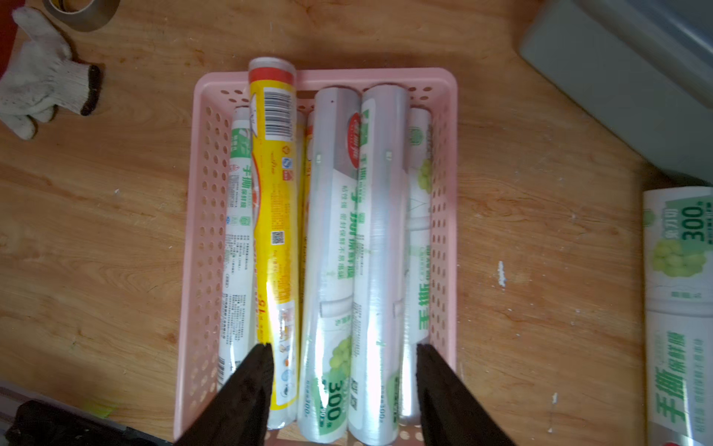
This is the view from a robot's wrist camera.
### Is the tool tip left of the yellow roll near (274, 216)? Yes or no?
No

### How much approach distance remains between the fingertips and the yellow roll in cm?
14.3

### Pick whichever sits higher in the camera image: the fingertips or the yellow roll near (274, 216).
The yellow roll near (274, 216)

